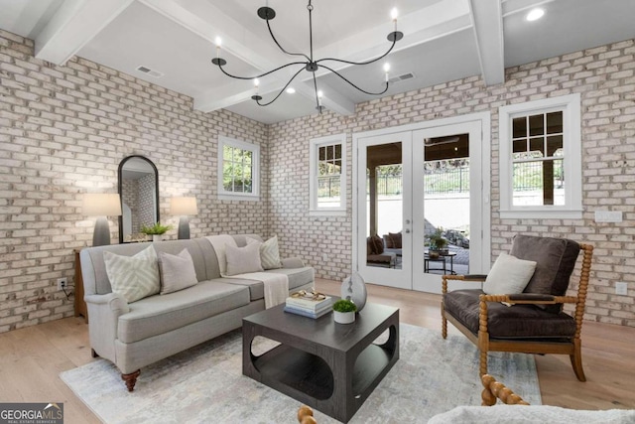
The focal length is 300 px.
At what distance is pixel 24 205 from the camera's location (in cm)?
312

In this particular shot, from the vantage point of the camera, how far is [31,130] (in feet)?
10.4

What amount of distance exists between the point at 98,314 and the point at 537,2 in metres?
4.22

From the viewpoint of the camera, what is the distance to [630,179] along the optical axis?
315 centimetres

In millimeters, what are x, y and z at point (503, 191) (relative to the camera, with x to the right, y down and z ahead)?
(2356, -264, 3801)

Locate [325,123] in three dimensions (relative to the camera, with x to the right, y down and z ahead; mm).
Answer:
(150, -1570, 5336)

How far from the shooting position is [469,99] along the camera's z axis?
4.02m

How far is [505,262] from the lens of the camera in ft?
8.18

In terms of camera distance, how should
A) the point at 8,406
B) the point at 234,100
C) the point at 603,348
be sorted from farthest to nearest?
the point at 234,100, the point at 603,348, the point at 8,406

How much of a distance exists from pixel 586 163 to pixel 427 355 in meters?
2.86

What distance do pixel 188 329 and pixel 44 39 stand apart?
10.6 ft

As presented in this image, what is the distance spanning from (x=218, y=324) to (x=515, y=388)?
2.27 m

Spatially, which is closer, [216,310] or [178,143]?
[216,310]

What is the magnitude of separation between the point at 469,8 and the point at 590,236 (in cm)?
278

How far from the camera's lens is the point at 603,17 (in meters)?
2.82

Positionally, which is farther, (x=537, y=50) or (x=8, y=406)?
(x=537, y=50)

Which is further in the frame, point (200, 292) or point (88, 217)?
point (88, 217)

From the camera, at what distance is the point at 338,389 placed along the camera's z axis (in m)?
1.69

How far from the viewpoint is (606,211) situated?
325 cm

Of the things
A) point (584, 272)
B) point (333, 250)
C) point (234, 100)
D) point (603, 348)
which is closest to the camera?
point (584, 272)

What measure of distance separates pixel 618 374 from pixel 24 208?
5.48 m

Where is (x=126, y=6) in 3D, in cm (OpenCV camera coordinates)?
(-157, -169, 247)

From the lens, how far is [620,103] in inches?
126
